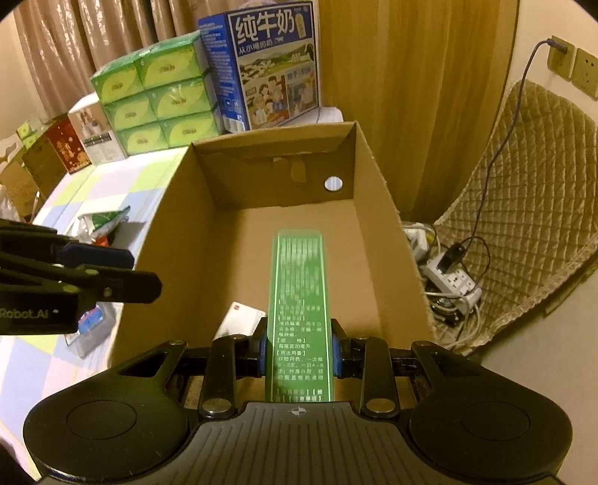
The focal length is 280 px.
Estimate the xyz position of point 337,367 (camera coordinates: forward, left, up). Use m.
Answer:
(0.102, -0.015, -0.042)

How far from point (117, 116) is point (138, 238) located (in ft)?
1.107

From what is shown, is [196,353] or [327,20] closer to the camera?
[196,353]

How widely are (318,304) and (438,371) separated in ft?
0.200

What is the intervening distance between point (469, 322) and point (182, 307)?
64.1 centimetres

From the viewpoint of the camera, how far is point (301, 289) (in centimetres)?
12.1

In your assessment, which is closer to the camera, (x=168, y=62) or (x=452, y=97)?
(x=168, y=62)

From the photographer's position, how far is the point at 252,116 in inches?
19.76

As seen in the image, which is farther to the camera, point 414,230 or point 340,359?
point 414,230

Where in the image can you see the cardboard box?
(374, 209)

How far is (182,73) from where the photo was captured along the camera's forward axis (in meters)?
0.416

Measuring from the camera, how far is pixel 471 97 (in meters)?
0.548

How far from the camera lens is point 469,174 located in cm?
75.9

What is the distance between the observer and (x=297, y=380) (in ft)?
0.338

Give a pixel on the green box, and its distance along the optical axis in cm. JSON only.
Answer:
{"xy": [299, 299], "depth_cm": 11.9}

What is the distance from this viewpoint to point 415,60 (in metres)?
0.495

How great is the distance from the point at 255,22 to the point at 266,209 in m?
0.357

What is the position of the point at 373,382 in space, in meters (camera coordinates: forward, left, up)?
(0.068, -0.020, -0.033)

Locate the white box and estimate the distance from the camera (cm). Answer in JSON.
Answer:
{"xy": [239, 321], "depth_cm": 28.1}

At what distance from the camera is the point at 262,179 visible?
14.68 inches
